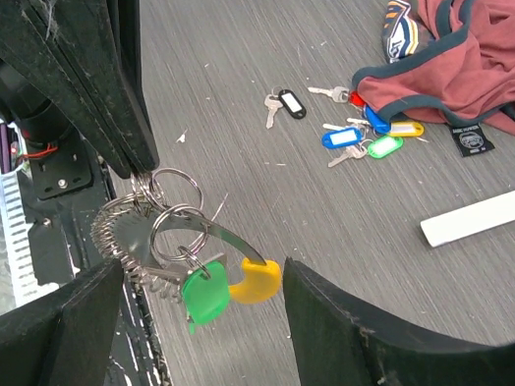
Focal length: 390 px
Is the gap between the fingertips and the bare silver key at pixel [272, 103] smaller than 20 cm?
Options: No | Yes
No
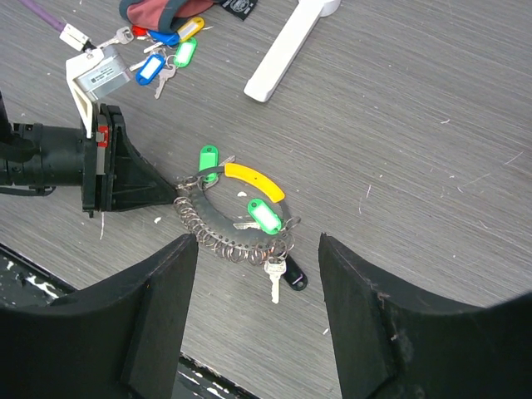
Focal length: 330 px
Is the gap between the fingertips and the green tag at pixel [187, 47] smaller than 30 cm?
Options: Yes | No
No
